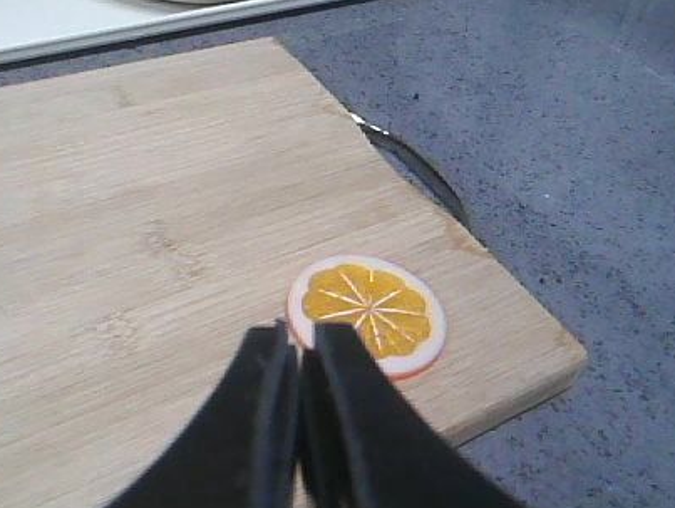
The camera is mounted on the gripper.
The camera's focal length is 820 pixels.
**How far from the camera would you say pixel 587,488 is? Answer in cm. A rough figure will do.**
29 cm

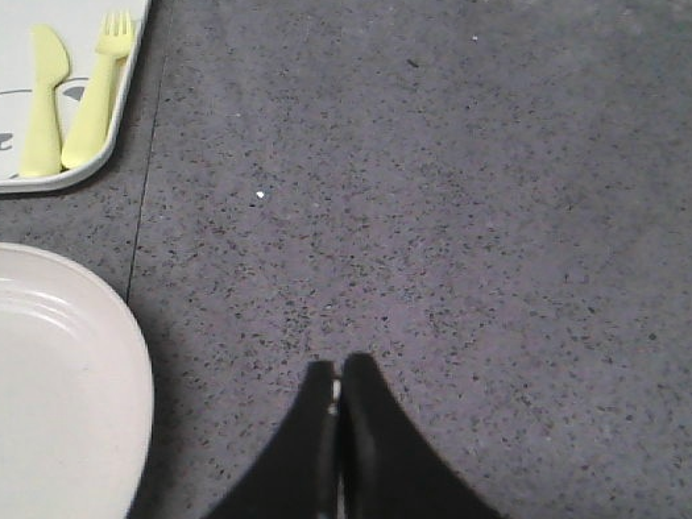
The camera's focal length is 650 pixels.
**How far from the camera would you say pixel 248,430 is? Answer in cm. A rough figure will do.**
27 cm

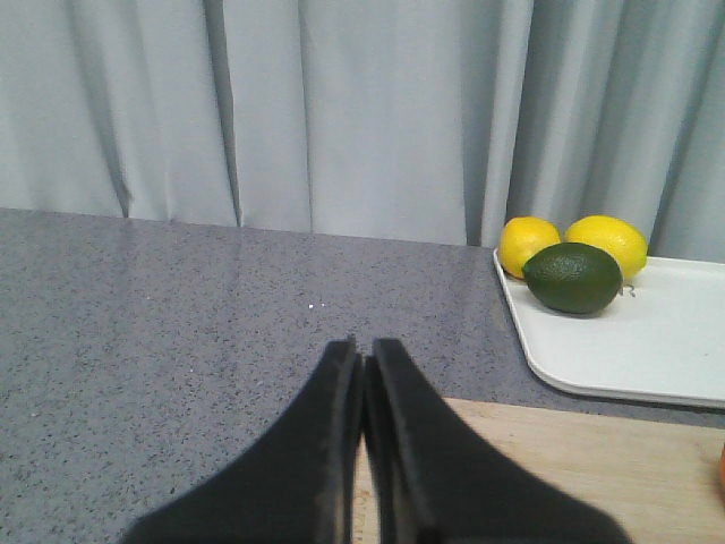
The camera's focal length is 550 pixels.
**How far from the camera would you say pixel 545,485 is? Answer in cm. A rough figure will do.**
7 cm

